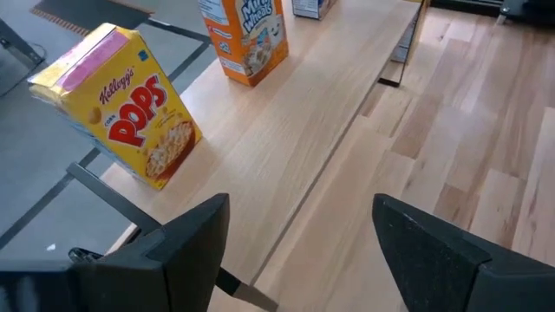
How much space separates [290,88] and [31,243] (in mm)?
1764

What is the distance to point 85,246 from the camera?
1.36 metres

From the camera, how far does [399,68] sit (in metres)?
0.51

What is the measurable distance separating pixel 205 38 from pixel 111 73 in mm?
2217

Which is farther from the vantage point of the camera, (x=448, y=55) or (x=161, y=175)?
(x=448, y=55)

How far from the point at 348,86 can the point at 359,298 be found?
24.3 cm

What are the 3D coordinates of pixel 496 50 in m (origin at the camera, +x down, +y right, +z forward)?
(-0.193, 0.388, 0.497)

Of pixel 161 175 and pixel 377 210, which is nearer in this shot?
pixel 377 210

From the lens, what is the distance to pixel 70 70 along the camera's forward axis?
17.7 centimetres

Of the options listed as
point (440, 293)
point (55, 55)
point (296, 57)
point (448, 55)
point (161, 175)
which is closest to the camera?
point (440, 293)

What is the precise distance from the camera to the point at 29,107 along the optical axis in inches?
79.66

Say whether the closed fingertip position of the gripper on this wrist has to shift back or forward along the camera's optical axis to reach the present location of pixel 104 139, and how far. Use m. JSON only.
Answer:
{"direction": "forward", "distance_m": 0.093}

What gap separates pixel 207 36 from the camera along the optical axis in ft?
7.17

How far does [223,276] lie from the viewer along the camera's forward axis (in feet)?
0.60

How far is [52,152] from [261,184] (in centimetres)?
206.1

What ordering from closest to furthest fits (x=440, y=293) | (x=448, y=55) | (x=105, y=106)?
(x=440, y=293)
(x=105, y=106)
(x=448, y=55)

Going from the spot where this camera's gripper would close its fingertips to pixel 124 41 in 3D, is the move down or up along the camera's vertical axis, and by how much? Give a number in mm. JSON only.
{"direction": "up", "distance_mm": 100}

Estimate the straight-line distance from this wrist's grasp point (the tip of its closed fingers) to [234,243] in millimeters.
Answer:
138

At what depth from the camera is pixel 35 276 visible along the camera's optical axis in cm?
3.5

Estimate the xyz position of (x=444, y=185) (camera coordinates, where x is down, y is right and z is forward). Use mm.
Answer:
(37, 225, 381)

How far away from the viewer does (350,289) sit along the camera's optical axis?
33.1cm

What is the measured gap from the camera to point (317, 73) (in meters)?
0.32

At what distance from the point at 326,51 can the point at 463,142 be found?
0.817ft

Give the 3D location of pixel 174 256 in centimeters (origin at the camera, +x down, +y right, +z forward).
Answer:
(2.2, -2.4, 6.3)

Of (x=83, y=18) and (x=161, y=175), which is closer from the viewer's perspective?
(x=161, y=175)

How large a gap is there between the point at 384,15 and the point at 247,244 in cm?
33.0

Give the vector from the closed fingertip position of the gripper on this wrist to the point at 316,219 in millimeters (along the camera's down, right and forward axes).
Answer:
(65, 41, 273)
